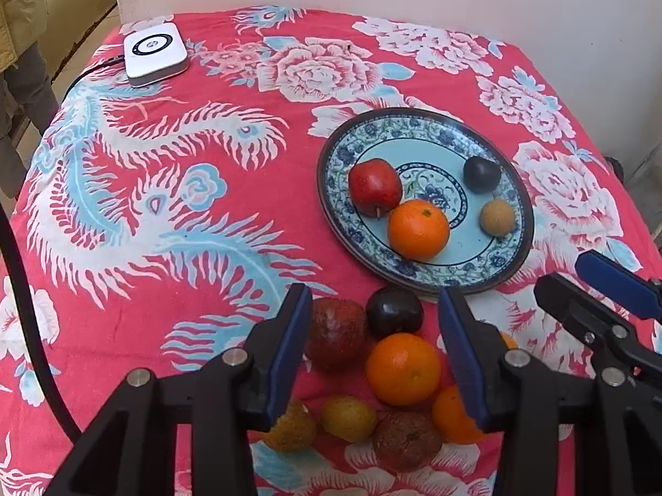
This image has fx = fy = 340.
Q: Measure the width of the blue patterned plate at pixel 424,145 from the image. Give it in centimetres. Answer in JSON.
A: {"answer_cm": 14.5}
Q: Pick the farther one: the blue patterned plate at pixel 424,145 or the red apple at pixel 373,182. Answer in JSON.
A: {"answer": "blue patterned plate"}
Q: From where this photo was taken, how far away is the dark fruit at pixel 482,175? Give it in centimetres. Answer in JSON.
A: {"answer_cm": 21.9}
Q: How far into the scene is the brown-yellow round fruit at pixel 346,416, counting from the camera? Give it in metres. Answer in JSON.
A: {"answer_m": 0.119}
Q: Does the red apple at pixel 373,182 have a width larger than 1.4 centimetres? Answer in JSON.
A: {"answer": true}
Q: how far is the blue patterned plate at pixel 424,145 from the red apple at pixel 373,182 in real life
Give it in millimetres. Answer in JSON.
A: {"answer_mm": 82}
